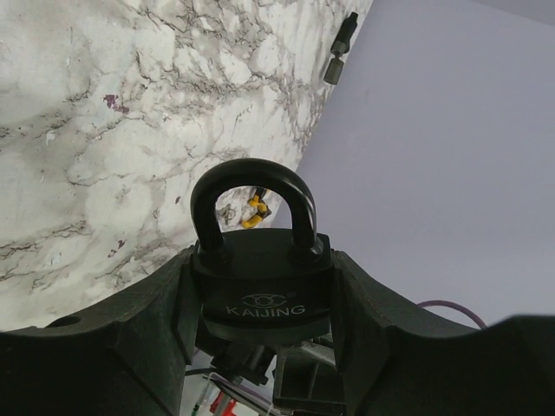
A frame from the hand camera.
| Distance (the surface at (59,254), the surface at (459,73)) (cm) | 80.8 |
| depth order the surface at (36,270) vs the surface at (459,73) - farther | surface at (459,73) |
| farthest of the surface at (525,20) and the surface at (283,172) | surface at (525,20) |
| the surface at (469,222) distance from viewpoint (cm) | 73.0 |
| distance camera to the surface at (59,254) (cm) | 24.7 |
